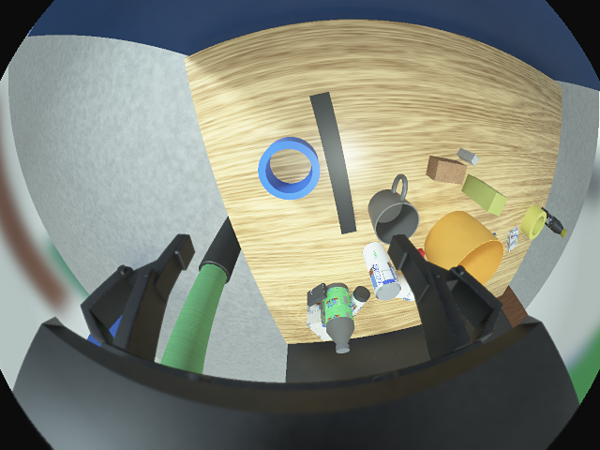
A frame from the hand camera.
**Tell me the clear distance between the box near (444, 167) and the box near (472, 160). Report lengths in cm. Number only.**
0.8

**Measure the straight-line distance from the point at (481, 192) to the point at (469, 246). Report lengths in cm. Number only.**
11.6

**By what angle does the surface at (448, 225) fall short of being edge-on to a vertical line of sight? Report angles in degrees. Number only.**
5

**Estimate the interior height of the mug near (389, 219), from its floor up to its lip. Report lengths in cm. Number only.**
6.7

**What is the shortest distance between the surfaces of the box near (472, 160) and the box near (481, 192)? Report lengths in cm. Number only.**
4.8

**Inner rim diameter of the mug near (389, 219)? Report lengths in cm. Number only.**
8.5

